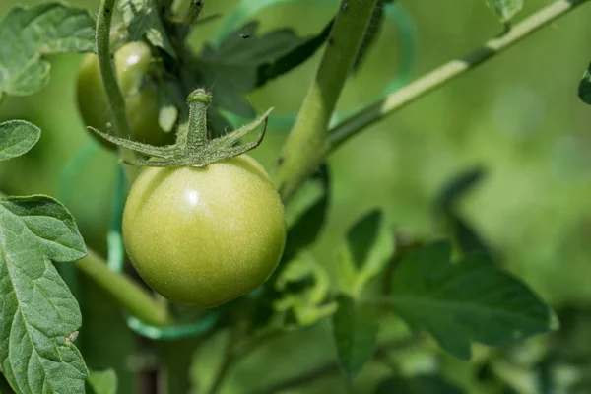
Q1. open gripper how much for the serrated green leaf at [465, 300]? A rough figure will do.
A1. The estimated width of the serrated green leaf at [465, 300] is 40 millimetres.

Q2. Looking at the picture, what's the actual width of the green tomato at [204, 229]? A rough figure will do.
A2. The width of the green tomato at [204, 229] is 52 millimetres.

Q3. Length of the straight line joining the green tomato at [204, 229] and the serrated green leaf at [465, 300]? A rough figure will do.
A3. Going straight from the green tomato at [204, 229] to the serrated green leaf at [465, 300] covers 137 millimetres.

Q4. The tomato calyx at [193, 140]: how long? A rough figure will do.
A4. End to end, the tomato calyx at [193, 140] spans about 55 millimetres.

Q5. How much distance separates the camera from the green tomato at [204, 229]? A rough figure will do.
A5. The green tomato at [204, 229] appears at a camera distance of 379 millimetres.

